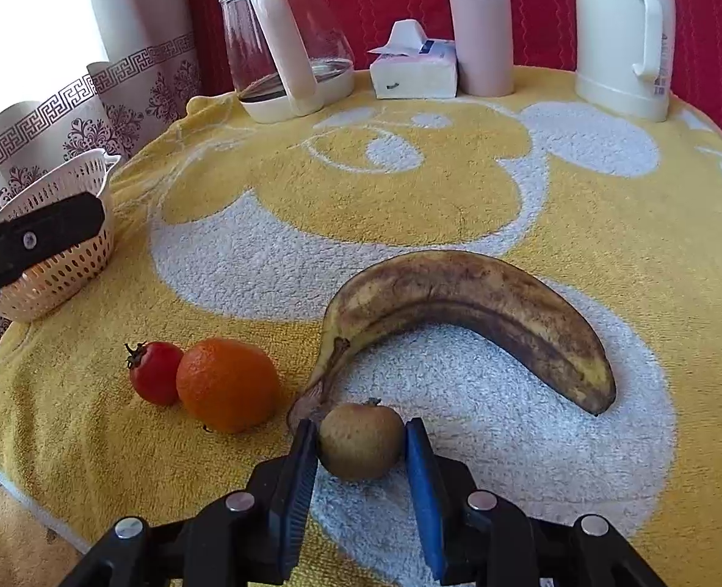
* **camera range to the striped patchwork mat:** no striped patchwork mat visible
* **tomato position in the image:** (156,371)
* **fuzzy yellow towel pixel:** (486,207)
